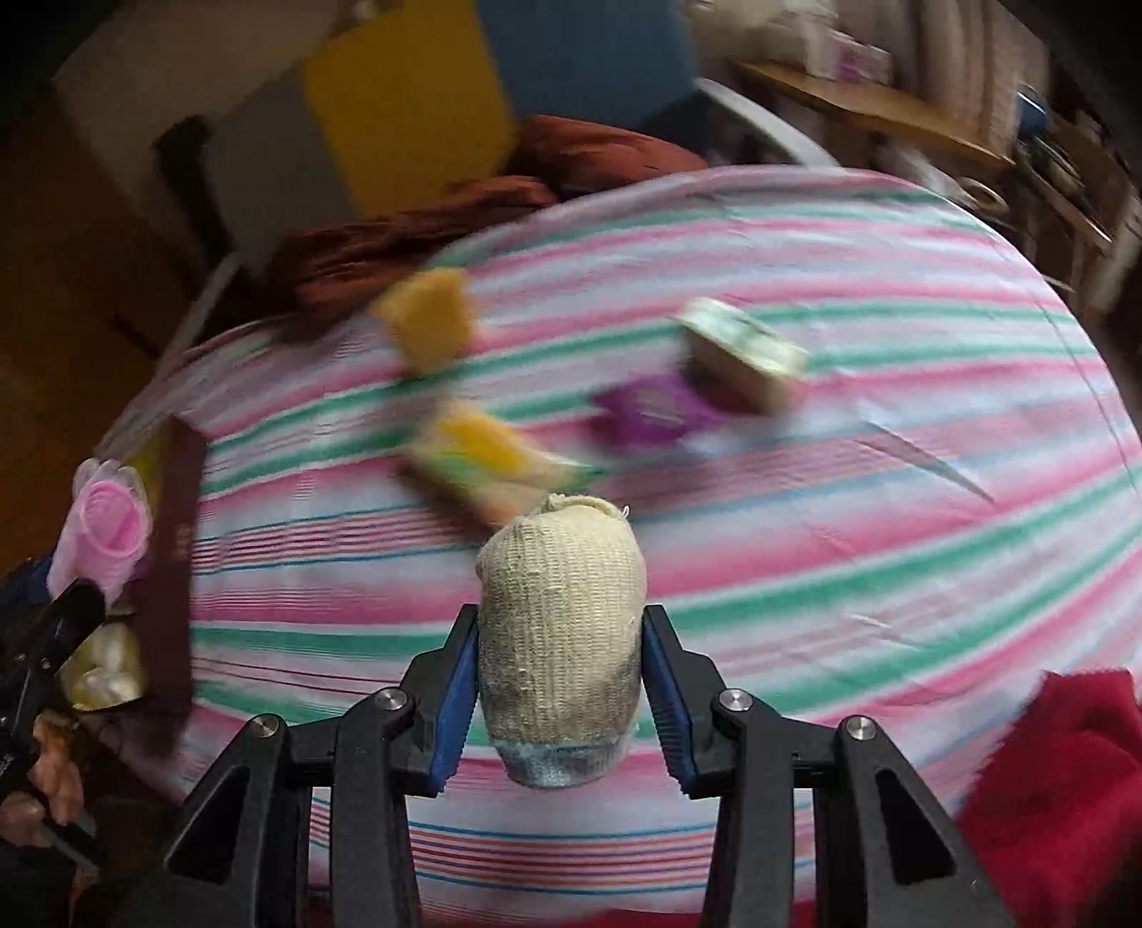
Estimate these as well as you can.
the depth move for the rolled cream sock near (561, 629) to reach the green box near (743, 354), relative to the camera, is farther
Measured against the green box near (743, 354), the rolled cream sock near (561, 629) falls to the left in the image.
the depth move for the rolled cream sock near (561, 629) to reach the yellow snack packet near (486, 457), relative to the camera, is farther
